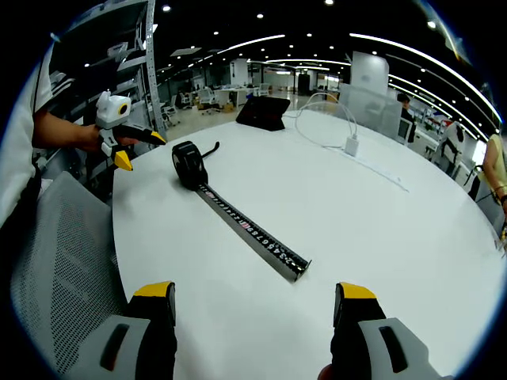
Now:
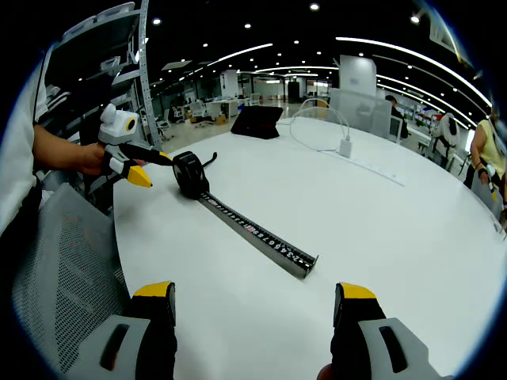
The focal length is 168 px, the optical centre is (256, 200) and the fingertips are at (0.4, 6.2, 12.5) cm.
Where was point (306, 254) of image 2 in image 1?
[299, 257]
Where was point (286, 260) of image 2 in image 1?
[278, 261]
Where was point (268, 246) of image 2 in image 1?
[262, 245]
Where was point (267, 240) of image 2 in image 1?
[261, 238]
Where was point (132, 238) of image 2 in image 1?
[128, 227]
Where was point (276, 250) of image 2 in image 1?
[269, 250]
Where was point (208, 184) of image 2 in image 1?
[207, 175]
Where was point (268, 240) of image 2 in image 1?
[262, 238]
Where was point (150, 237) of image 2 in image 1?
[145, 227]
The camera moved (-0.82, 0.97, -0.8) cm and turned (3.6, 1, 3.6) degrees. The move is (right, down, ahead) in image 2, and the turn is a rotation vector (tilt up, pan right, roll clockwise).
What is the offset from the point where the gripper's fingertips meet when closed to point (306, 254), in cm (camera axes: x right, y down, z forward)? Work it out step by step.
Match in image 1: (299, 257)
Lens distortion: small
With the camera's turn undone = (299, 257) rotated by (-3.6, -1, -3.6) degrees = (301, 266)
Shift in y = 266 - 254 = 12 px
Pixels from centre = 266 - 200 = 66 px
Depth = (focal length × move down - pixels from centre × move ahead) / shift = (168 × 0.97 - 66 × (-0.8)) / 12 = (162.96 - (-52.8)) / 12 = 215.76 / 12 = 18.0 cm
Right of the camera ≈ 5.8 cm
Down from the camera ≈ 6.2 cm
From the fingertips = (right, down, depth) - fingertips = (5.8, 6.2, 18.0) - (0.4, 6.2, 12.5) = (5.4, 0.0, 5.5) cm
Would closing now pinch that exact spot? no
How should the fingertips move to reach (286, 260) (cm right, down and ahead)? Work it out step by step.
Match in image 1: (278, 261)
Lens distortion: small
With the camera's turn undone = (278, 261) rotated by (-3.6, -1, -3.6) degrees = (280, 272)
Shift in y = 272 - 260 = 12 px
Pixels from centre = 272 - 200 = 72 px
Depth = (focal length × move down - pixels from centre × move ahead) / shift = (168 × 0.97 - 72 × (-0.8)) / 12 = (162.96 - (-57.6)) / 12 = 220.56 / 12 = 18.4 cm
Right of the camera ≈ 3.5 cm
Down from the camera ≈ 6.9 cm
From the fingertips = (right, down, depth) - fingertips = (3.5, 6.9, 18.4) - (0.4, 6.2, 12.5) = (3.1, 0.7, 5.9) cm
Would closing now pinch that exact spot? no
